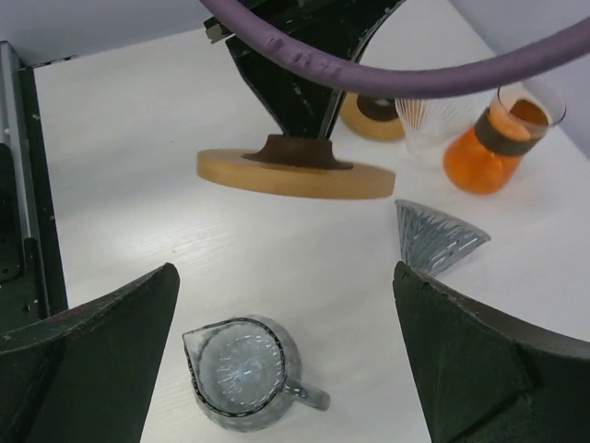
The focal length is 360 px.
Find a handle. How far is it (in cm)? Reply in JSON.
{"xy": [304, 392], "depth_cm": 30.2}
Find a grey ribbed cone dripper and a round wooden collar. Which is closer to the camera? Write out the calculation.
Grey ribbed cone dripper: at (437, 239), depth ~ 41.3 cm
Round wooden collar: at (265, 171), depth ~ 16.7 cm
Compare the depths: 16.7 < 41.3
Answer: round wooden collar
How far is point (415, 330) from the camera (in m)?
0.125
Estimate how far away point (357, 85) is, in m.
0.111
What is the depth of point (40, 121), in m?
0.510
